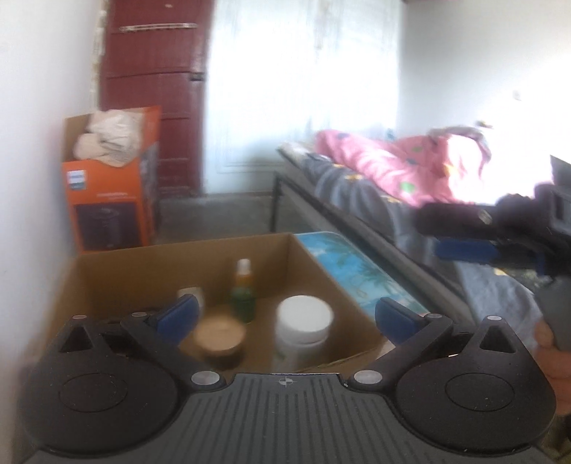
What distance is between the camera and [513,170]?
0.665 m

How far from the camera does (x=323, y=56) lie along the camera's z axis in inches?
70.02

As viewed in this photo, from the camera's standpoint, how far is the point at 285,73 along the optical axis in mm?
1759

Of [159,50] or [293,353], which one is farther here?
[159,50]

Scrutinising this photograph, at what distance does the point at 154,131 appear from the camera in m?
1.267

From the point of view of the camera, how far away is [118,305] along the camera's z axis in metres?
0.321

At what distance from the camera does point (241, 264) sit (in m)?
0.334

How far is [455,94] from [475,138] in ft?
5.880

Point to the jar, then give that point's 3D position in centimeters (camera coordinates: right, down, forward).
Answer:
(304,322), at (1.7, 8.2, 24.1)

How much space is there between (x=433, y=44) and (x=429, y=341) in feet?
9.855

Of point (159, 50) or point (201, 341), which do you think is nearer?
point (201, 341)

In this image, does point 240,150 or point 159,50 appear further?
point 240,150

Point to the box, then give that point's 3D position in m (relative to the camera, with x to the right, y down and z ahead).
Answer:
[140,271], at (-0.187, 0.050, 0.317)

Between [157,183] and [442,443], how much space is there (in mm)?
1636

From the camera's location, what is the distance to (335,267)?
0.521 meters

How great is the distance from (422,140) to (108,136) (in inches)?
57.55

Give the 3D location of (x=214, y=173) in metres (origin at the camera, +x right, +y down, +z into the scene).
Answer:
(-0.521, -0.432, 1.948)

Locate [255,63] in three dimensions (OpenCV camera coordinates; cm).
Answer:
(-21.0, -118.0, 166.0)

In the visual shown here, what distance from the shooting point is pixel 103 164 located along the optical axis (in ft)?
3.213
